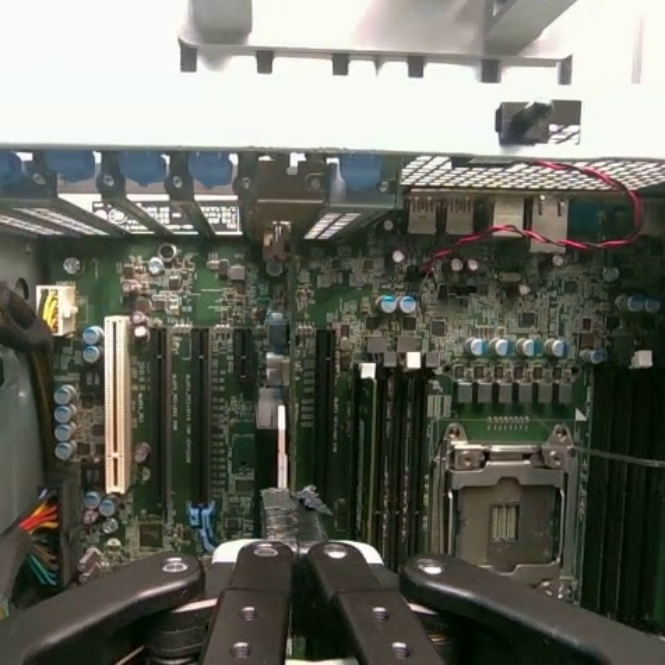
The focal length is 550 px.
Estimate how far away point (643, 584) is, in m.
0.286
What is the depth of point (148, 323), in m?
0.273
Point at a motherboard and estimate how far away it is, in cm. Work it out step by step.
Location: (227, 370)
Edges: (58, 386), (639, 401)
Apparent size = √((639 - 58)² + (401 - 386)²) = 581 px
Actual size ≈ 29.4 cm
Depth = focal length × actual size / apparent size = 550 × 29.4 / 581 = 27.8 cm
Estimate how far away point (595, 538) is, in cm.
28.5
